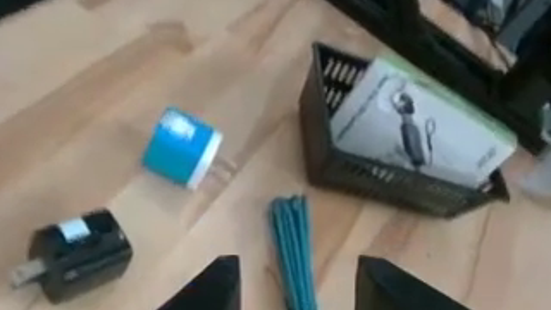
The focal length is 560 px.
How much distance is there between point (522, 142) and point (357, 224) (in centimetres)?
27.6

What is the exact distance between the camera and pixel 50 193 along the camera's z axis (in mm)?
308

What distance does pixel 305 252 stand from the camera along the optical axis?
1.130 ft

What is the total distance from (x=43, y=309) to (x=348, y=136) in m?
0.235

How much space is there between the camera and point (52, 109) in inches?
13.63

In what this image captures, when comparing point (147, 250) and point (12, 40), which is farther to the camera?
point (12, 40)

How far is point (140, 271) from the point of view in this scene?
303mm

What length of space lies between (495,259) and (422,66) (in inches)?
8.83

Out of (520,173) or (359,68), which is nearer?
(359,68)

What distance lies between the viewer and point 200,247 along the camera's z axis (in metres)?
0.331

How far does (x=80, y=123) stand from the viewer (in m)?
0.349

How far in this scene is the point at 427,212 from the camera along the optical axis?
0.439 metres

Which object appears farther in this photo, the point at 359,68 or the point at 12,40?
the point at 359,68

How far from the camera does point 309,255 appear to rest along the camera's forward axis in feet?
1.136

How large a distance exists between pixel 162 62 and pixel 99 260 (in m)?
0.198

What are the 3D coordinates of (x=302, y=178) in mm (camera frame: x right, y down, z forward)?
(19, 17, 409)

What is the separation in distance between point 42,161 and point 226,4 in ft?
0.823

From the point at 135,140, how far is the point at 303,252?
5.10 inches

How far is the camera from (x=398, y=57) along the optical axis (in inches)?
23.30

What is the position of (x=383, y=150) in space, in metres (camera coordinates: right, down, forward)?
(0.076, -0.003, 0.404)

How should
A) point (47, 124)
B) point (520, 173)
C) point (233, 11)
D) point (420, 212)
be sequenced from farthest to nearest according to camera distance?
point (520, 173) → point (233, 11) → point (420, 212) → point (47, 124)

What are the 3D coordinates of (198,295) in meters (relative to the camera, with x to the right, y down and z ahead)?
(-0.012, 0.022, 0.085)

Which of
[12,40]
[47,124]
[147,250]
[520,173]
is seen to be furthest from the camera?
[520,173]
